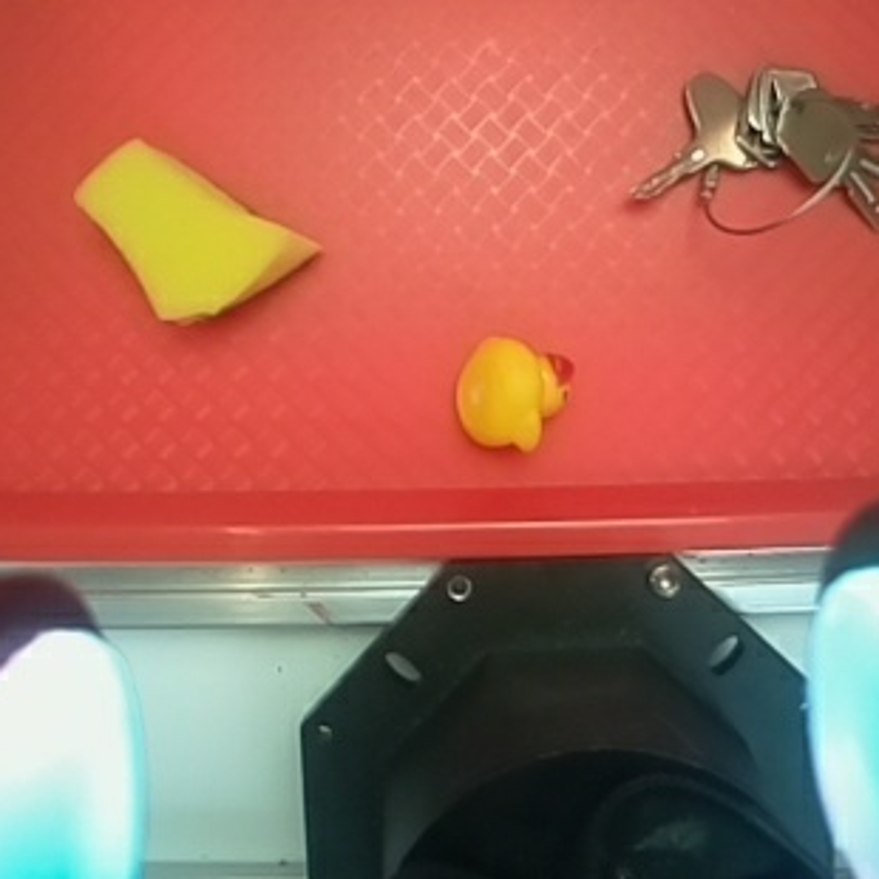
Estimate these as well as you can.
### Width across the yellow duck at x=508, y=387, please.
Roughly 1.1 inches.

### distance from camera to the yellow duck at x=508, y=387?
Roughly 10.3 inches.

